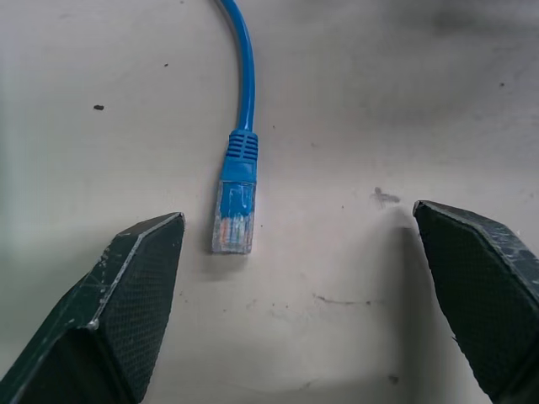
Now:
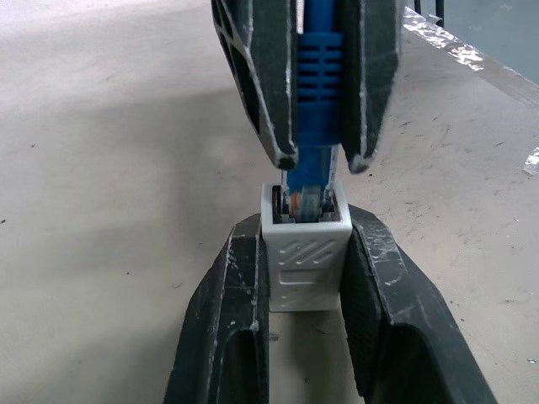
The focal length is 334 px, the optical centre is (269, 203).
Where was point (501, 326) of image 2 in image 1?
out of view
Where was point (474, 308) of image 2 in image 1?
out of view
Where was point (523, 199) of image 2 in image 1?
out of view
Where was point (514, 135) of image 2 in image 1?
out of view
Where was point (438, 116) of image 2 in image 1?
out of view
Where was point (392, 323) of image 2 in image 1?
on the gripper
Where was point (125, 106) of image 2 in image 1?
out of view
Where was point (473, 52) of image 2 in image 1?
out of view
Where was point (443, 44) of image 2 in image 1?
out of view
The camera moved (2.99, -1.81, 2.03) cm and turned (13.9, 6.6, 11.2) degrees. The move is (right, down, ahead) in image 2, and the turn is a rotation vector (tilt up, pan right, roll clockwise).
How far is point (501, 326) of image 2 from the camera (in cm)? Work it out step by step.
Same point in image 1: out of view, so can't triangulate
Depth ≈ 8.6 cm
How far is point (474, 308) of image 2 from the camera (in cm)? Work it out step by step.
Same point in image 1: out of view, so can't triangulate
Depth ≈ 8.9 cm
